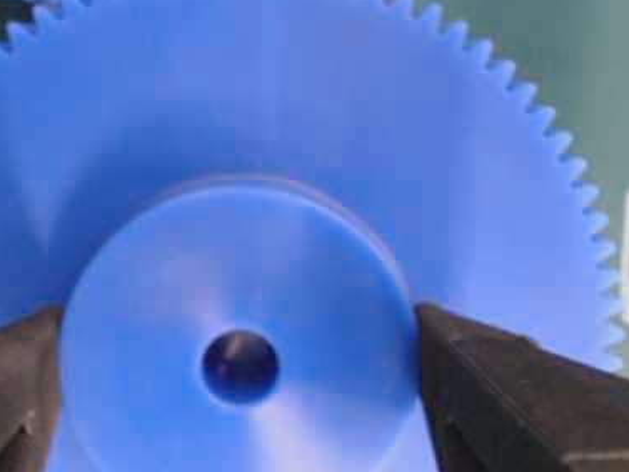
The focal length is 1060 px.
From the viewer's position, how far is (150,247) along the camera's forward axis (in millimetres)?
146

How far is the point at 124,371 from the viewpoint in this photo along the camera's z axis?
0.493 ft

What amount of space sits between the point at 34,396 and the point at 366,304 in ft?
0.155

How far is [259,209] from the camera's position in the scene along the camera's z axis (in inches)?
5.73

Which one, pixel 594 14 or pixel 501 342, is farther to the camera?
pixel 594 14

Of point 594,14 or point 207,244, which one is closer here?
point 207,244

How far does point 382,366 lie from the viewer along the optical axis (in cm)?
15.2

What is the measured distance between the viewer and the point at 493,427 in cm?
11.8

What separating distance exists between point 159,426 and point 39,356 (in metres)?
0.021

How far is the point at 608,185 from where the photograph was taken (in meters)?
0.257

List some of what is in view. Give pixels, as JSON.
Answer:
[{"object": "small gear", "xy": [241, 120]}]

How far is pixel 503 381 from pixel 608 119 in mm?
148

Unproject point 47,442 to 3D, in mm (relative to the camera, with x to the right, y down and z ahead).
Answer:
(-39, 30, 151)

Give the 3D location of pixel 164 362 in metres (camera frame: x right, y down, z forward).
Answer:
(-0.021, 0.018, 0.150)

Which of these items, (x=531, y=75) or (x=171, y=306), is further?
(x=531, y=75)

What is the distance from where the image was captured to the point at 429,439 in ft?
0.506

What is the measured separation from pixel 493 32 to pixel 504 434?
0.154 metres

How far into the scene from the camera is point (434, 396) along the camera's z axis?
0.487 feet
